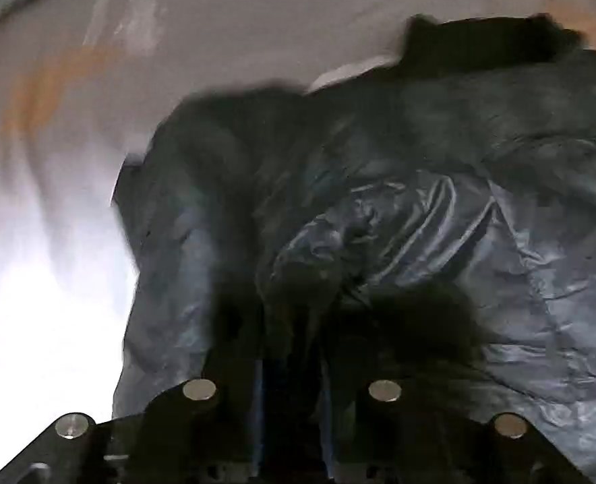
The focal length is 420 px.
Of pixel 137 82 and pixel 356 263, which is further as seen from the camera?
pixel 137 82

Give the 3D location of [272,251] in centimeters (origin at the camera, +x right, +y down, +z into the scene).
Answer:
(-0.9, 0.3, 14.7)

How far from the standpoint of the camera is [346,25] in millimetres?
341

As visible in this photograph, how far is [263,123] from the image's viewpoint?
0.651 feet

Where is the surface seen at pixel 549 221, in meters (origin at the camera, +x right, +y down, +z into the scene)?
(0.110, -0.007, 0.157)

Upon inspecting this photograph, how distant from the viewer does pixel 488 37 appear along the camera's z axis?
27.5 centimetres

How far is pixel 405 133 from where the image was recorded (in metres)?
0.22

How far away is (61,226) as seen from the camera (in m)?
0.24

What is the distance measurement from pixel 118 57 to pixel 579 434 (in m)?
0.43

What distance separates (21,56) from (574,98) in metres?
0.53

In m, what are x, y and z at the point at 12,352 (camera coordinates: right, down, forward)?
(-0.166, 0.069, 0.196)

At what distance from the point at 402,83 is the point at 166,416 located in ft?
0.82

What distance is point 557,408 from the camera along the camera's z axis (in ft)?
0.42

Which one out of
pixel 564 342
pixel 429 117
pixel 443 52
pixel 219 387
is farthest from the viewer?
pixel 443 52

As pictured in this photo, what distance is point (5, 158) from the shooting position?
274 millimetres

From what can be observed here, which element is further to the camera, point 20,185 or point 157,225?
point 20,185

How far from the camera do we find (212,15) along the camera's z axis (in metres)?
0.36

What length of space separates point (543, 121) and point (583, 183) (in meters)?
0.07

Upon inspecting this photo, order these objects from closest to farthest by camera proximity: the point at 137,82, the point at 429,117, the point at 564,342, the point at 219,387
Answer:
the point at 219,387, the point at 564,342, the point at 429,117, the point at 137,82

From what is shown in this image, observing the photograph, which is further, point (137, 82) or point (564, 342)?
point (137, 82)

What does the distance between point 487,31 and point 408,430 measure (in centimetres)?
32.4

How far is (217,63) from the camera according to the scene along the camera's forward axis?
321 millimetres

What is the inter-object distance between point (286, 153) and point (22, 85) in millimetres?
322
